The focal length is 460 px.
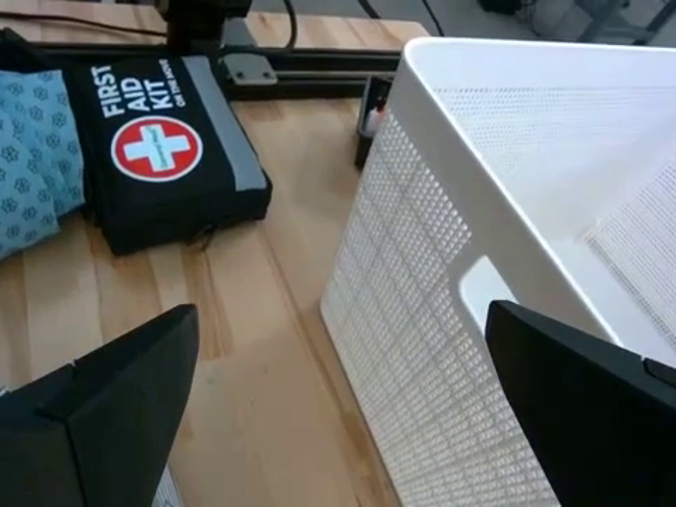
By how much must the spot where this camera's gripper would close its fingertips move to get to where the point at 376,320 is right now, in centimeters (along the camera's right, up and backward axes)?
(1.9, -2.2, -17.0)

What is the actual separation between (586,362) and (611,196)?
0.453m

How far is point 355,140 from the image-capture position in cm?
51.7

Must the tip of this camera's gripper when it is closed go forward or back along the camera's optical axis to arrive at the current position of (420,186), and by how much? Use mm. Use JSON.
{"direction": "forward", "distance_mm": 102}

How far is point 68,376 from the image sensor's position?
0.220ft

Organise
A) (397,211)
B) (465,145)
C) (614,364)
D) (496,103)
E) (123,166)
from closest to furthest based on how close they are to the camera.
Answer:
(614,364), (465,145), (397,211), (496,103), (123,166)

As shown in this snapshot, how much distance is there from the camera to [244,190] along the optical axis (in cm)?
35.0

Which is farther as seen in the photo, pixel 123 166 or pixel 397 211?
pixel 123 166

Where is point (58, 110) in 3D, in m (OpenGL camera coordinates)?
(-0.191, 0.098, -0.299)

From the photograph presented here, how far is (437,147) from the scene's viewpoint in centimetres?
19.4

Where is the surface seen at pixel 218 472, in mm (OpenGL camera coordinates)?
(-74, -136, -281)

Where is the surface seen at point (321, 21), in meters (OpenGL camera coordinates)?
(-0.024, 0.331, -0.649)

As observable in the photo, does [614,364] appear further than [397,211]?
No

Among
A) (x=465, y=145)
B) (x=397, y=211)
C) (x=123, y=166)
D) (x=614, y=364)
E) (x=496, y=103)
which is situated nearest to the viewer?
(x=614, y=364)

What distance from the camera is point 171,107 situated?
14.30 inches

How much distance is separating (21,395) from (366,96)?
47.7 cm

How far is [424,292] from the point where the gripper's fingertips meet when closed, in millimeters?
122

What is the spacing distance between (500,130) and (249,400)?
0.245m

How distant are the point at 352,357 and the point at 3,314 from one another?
0.239 m

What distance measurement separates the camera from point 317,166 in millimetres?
472

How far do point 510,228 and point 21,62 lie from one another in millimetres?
420

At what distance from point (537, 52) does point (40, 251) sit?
358mm

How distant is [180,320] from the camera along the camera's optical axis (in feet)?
0.301

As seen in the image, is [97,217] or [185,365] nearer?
[185,365]

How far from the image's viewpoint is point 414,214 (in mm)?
220

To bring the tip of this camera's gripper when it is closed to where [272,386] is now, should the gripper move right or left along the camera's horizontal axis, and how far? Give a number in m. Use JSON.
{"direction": "left", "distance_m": 0.051}

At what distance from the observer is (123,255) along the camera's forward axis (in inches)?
13.64
